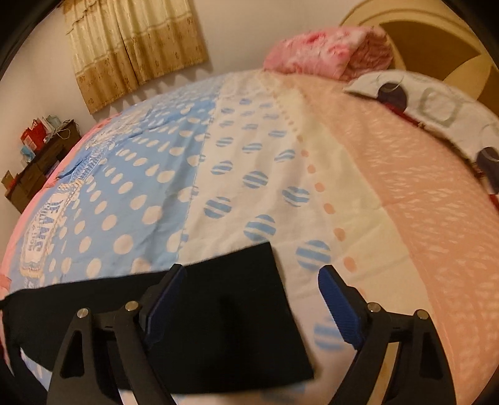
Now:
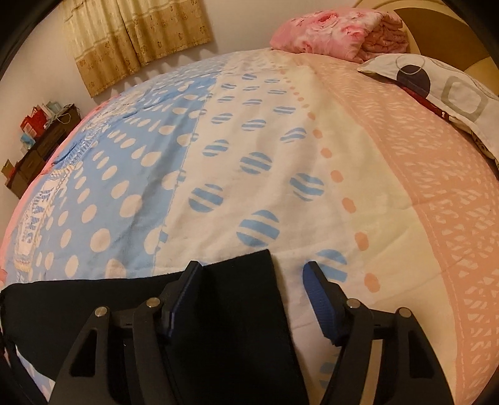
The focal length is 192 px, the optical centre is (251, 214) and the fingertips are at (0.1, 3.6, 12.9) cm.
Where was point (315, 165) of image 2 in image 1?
[302, 179]
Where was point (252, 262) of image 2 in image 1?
[257, 250]
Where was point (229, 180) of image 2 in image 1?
[235, 193]
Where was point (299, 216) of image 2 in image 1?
[291, 218]
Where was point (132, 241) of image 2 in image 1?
[155, 243]
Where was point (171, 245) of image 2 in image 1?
[191, 243]
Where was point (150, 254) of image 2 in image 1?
[173, 252]
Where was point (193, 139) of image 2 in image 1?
[201, 160]
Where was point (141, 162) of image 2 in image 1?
[157, 179]
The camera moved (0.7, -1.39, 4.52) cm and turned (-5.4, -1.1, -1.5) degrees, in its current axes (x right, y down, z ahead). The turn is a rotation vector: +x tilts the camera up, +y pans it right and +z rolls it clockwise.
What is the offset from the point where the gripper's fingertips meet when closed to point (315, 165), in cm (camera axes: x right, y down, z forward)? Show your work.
Match in image 1: (302, 179)
Lens distortion: small
Corrected for the turn = (302, 179) rotated by (5.4, 1.1, 1.5) degrees = (308, 161)
Parallax in x = 308 - 315 = -7 px, too small to triangulate
Depth ≈ 16.4 cm
Right of the camera ≈ 5.8 cm
Down from the camera ≈ -4.5 cm
Offset = (right, down, depth) - fingertips = (5.8, -4.5, 16.4) - (0.1, 3.6, 12.9) = (5.7, -8.1, 3.5) cm
Would the fingertips close on that exact spot? no
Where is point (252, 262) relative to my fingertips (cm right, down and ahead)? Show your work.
Match in image 1: (257, 250)
Lens distortion: small
Corrected for the turn = (257, 250) rotated by (5.4, 1.1, 1.5) degrees = (260, 232)
Parallax in y = 232 - 262 = -30 px
Pixels from centre = 232 - 214 = 18 px
Depth = (focal length × move down - pixels from centre × move ahead) / parallax = (192 × (-1.39) - 18 × 4.52) / (-30) = (-266.88 - 81.36) / (-30) = -348.24 / (-30) = 11.6 cm
Right of the camera = (x - centre x) × depth / focal length = (252 - 251) × 11.6 / 192 = 0.1 cm
Down from the camera = (y - centre y) × depth / focal length = (262 - 214) × 11.6 / 192 = 2.9 cm
Offset = (right, down, depth) - fingertips = (0.1, 2.9, 11.6) - (0.1, 3.6, 12.9) = (0.0, -0.7, -1.3) cm
Would the fingertips close on that exact spot? maybe
